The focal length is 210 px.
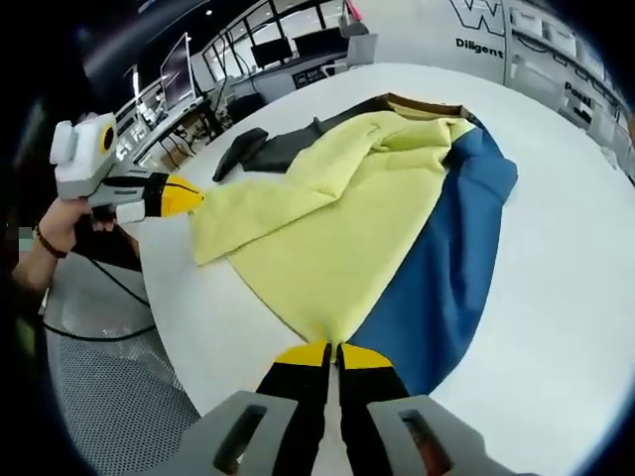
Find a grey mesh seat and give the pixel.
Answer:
[109, 377]

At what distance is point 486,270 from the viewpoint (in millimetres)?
130

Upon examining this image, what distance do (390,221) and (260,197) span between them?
0.132 m

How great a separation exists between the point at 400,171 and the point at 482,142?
5.31 inches

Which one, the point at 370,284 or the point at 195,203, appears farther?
the point at 195,203

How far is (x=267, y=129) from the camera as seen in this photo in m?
0.376

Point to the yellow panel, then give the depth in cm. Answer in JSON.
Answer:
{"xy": [327, 218], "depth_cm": 18.6}

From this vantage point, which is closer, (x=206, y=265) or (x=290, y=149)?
(x=206, y=265)

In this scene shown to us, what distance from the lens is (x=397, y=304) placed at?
0.443ft

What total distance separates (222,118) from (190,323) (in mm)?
4004

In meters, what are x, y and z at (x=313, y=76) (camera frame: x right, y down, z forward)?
(-0.175, -1.770, 1.622)

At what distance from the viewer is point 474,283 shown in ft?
0.411

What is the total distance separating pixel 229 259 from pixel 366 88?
52.2cm

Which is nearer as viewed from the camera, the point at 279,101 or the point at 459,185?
the point at 459,185

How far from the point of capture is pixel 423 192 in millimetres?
175

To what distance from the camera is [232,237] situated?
0.199 metres

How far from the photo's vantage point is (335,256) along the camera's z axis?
163 mm

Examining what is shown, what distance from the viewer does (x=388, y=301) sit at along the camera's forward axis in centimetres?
13.8

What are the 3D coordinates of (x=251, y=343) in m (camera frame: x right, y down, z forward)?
(-0.061, 0.075, 0.144)
